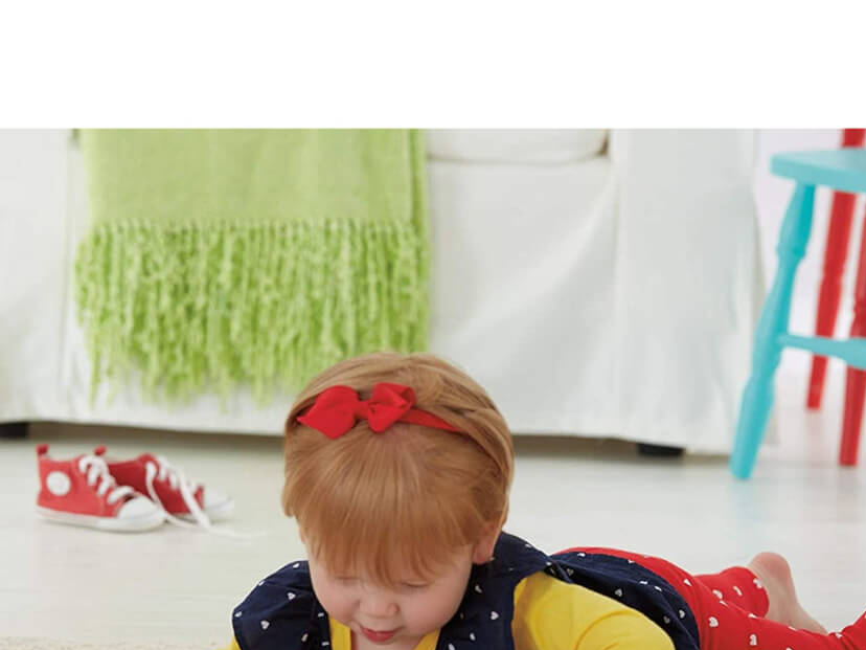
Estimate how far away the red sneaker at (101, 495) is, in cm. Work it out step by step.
Edge pixels: (35, 502), (167, 517)
True span across the view: about 13.2 cm
Apparent span = sqrt((167 - 35)^2 + (517 - 502)^2) = 133 px
Focal length: about 3210 px
Distance from the camera = focal length * true span / apparent span = 3210 * 13.2 / 133 = 318.6 cm
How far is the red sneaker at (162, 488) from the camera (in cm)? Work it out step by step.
Edge pixels: (120, 459), (219, 521)
True span across the view: about 11.9 cm
Apparent span = sqrt((219 - 120)^2 + (521 - 459)^2) = 117 px
Distance from the camera = focal length * true span / apparent span = 3210 * 11.9 / 117 = 326.5 cm
